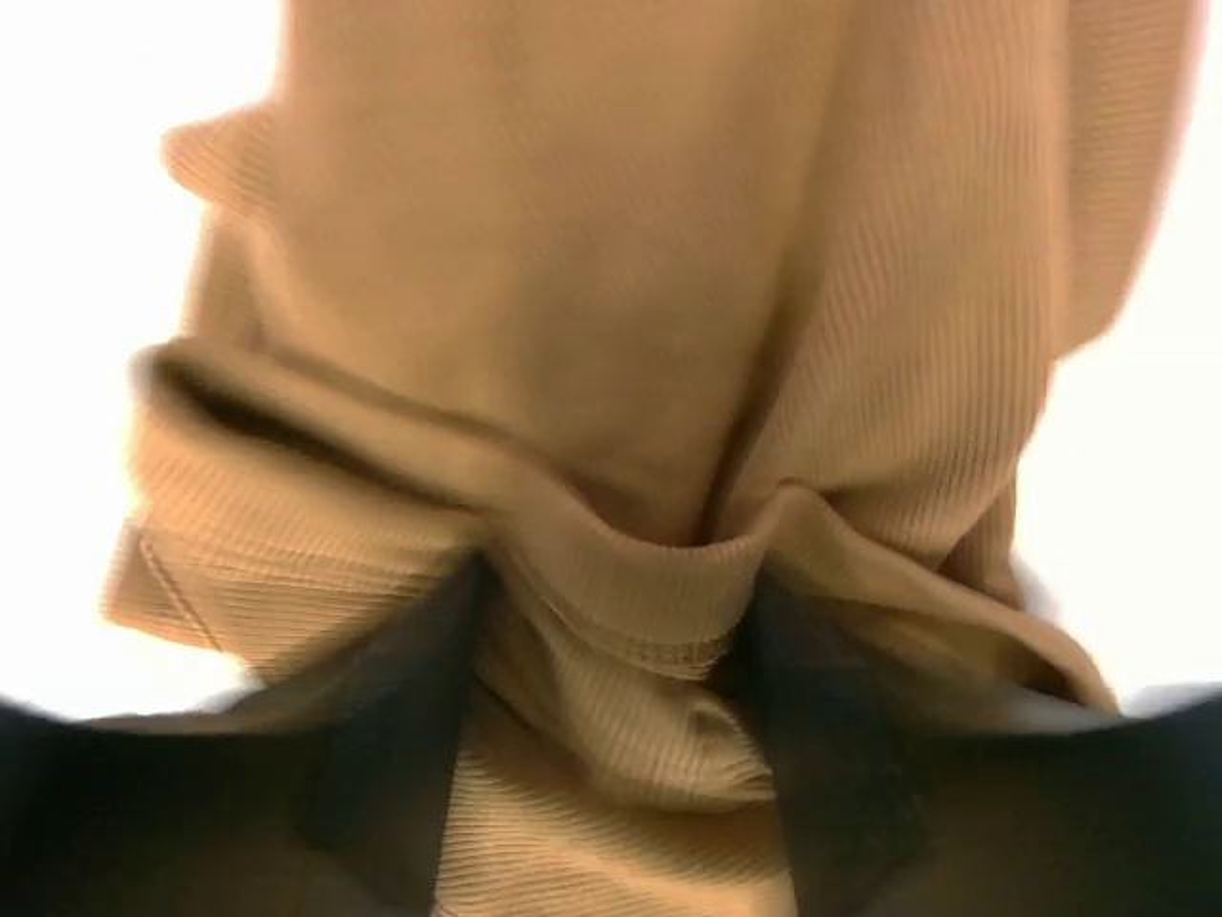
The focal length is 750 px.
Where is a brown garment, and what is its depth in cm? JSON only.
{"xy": [652, 300], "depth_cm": 11.1}
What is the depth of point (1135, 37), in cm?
11.0
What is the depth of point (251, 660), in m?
0.143
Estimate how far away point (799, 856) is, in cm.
9.6
